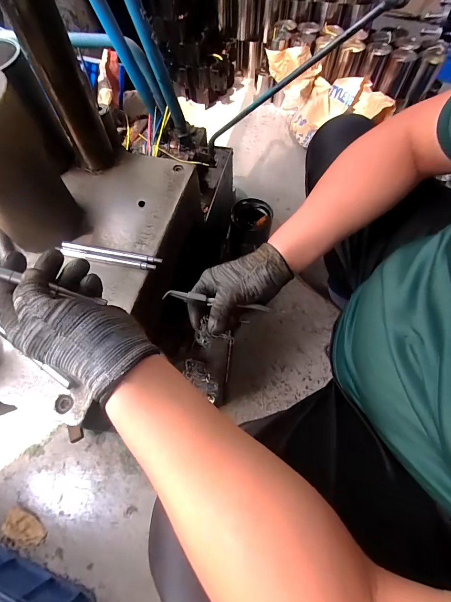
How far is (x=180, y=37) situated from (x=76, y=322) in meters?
1.38

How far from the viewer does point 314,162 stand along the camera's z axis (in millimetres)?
560

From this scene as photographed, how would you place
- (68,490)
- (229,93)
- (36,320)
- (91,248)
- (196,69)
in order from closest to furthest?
(36,320), (91,248), (68,490), (196,69), (229,93)

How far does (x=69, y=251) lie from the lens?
457mm

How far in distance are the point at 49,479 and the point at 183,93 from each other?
59.55 inches

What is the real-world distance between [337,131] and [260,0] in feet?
3.53

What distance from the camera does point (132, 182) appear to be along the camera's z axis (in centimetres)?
53.6

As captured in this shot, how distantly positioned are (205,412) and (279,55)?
136.2 cm

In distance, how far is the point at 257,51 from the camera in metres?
1.32

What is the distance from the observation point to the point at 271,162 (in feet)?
3.78

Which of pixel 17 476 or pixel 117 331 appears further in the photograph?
pixel 17 476

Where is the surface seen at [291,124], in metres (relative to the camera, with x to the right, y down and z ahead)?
(0.230, -0.621, 1.009)

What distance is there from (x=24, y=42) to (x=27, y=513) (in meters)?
0.88

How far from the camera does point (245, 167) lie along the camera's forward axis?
3.720ft

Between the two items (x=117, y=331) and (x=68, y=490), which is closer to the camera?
(x=117, y=331)

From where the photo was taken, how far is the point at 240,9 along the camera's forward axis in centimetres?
120.2

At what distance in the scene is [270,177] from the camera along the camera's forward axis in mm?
1135

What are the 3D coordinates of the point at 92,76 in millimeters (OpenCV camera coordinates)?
(-328, -558, 685)

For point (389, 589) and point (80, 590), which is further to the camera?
point (80, 590)

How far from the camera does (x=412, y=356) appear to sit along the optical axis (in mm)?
323

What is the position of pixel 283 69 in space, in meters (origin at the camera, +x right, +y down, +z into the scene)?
(0.233, -0.939, 1.145)

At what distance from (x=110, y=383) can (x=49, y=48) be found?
44.8 centimetres

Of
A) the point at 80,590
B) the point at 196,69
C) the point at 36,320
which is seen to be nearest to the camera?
the point at 36,320
